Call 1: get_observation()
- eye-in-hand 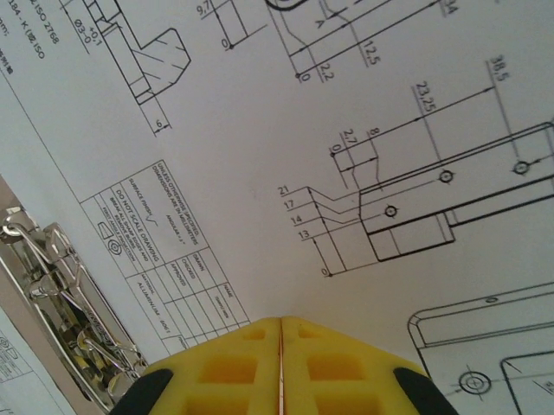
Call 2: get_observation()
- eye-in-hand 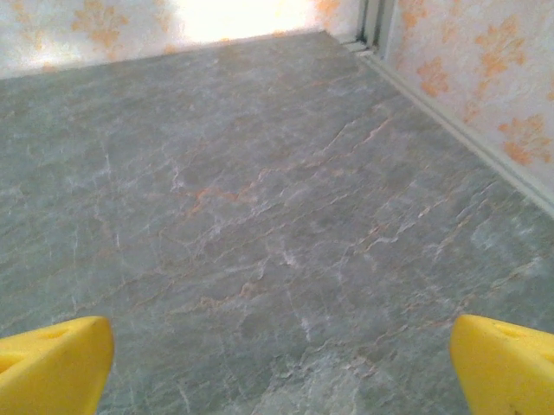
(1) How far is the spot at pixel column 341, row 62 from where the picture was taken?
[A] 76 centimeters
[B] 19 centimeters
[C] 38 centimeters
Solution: C
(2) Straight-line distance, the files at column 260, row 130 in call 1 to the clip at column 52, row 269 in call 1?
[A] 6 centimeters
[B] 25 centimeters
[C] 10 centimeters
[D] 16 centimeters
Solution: C
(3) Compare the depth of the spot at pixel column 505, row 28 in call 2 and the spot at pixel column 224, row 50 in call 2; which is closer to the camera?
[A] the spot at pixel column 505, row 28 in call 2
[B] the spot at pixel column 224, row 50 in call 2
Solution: A
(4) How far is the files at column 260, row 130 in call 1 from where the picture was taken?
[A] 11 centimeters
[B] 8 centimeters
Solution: B
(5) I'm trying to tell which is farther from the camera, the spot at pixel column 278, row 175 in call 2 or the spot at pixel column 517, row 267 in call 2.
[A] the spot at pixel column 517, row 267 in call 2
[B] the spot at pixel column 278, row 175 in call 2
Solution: B
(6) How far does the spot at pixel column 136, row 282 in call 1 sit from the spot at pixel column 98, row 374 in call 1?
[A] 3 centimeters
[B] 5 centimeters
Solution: B
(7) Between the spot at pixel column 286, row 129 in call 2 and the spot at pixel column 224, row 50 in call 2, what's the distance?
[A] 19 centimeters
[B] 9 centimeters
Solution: A
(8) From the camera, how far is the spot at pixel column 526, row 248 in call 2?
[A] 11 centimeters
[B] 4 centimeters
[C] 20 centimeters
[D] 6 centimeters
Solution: C
